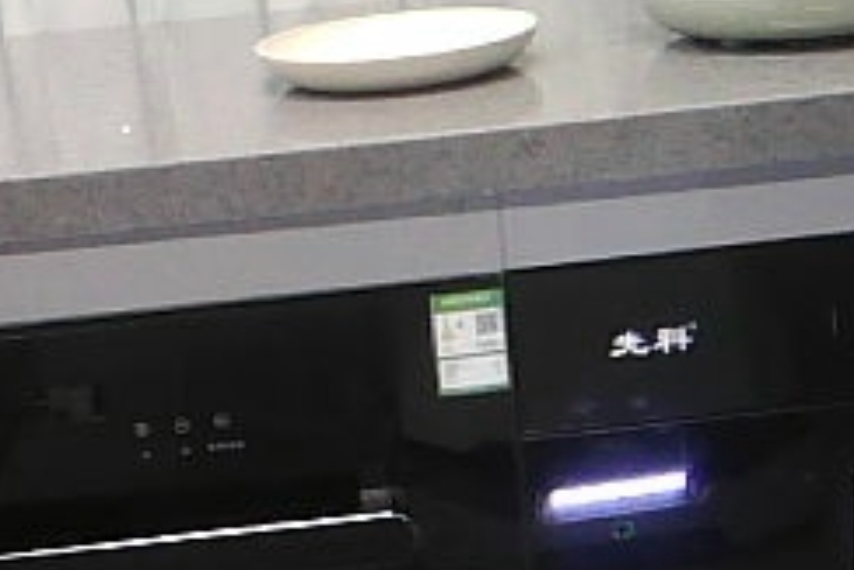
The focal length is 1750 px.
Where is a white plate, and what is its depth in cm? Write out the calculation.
Position in the image: (365, 64)
Endpoints: (264, 61), (526, 39)
Size in pixels = sqrt((526 - 264)^2 + (61 - 39)^2) = 263 px
Real size ≈ 17.2 cm
Depth = focal length * real size / size in pixels = 1750 * 17.2 / 263 = 114.4 cm
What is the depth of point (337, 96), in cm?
114.4
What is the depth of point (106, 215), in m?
1.008
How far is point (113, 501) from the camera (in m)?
1.073
